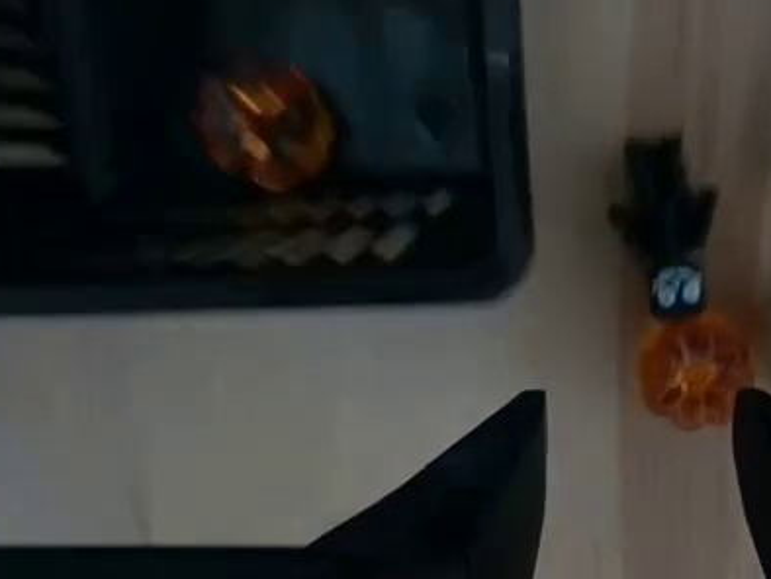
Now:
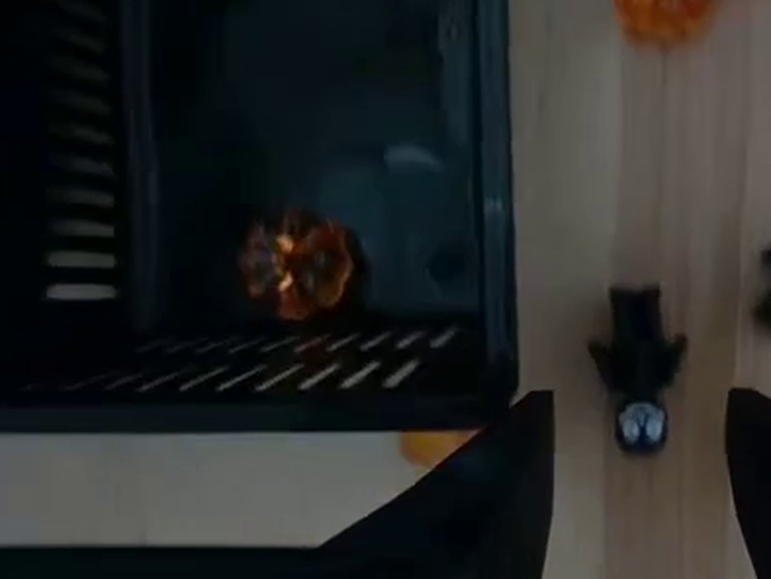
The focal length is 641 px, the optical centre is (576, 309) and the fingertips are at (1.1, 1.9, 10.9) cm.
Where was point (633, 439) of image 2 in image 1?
[668, 304]
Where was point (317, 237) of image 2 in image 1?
[288, 95]
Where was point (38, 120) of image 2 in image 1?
out of view
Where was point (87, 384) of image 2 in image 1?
[44, 263]
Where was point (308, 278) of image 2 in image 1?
[283, 143]
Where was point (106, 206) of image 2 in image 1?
[30, 52]
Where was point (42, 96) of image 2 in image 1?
out of view
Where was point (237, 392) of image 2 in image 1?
[210, 266]
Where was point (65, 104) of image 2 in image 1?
out of view
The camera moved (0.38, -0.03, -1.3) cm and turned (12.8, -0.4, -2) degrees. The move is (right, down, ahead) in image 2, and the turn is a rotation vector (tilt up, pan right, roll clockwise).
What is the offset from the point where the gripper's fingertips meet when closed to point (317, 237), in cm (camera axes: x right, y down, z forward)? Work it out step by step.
Match in image 1: (288, 95)
Lens distortion: small
Corrected for the turn = (288, 95) rotated by (-12.8, 0.4, 2) degrees = (312, 237)
Parallax in x = 312 − 317 = -5 px, too small to triangulate
Depth by eye ≈ 13.9 cm
Right of the camera = (x − centre x) × depth ÷ focal length = (317 − 576) × 13.9 ÷ 641 = -5.6 cm
Down from the camera = (y − centre y) × depth ÷ focal length = (237 − 309) × 13.9 ÷ 641 = -1.6 cm
Offset = (right, down, depth) − fingertips = (-5.6, -1.6, 13.9) − (1.1, 1.9, 10.9) = (-6.7, -3.5, 3.0) cm
Between the fingers? no
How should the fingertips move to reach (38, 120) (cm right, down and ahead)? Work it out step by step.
Match in image 1: out of view, so can't triangulate
Depth by eye ≈ 12.8 cm
Right of the camera ≈ -10.9 cm
Down from the camera ≈ -3.8 cm
Offset = (right, down, depth) − fingertips = (-10.9, -3.8, 12.8) − (1.1, 1.9, 10.9) = (-12.0, -5.7, 1.9) cm
Between the fingers? no
